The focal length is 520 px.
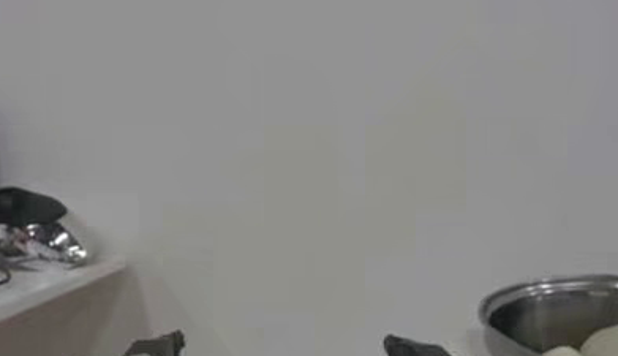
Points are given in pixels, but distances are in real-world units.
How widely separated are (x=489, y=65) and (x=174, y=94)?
16.74 inches

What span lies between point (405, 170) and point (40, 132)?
557 mm

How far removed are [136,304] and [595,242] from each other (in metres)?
0.632

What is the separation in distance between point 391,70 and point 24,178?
582 mm

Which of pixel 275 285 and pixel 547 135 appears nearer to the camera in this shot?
pixel 547 135

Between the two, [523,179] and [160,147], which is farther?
[160,147]

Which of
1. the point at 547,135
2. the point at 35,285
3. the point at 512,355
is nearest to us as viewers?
the point at 512,355

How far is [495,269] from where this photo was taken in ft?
2.234

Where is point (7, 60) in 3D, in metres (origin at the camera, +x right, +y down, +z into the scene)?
(-0.479, -0.186, 0.798)

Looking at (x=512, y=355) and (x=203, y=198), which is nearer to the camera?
(x=512, y=355)

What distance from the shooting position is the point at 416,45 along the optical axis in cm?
69.6

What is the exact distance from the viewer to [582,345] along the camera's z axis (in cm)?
44.3

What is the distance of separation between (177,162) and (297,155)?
178mm

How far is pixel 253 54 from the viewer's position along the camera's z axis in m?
0.731

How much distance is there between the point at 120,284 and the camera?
0.767 m

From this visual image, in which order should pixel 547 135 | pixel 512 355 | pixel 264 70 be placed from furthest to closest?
pixel 264 70 > pixel 547 135 > pixel 512 355

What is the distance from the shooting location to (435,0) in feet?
2.274

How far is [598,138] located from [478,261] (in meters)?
0.204

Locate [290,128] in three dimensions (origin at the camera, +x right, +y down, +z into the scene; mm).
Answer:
(-28, -66, 723)

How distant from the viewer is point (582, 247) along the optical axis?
66.3cm

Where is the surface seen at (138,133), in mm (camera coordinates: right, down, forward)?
(-254, -65, 760)

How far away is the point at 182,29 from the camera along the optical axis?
2.456ft

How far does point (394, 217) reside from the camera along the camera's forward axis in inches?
27.60
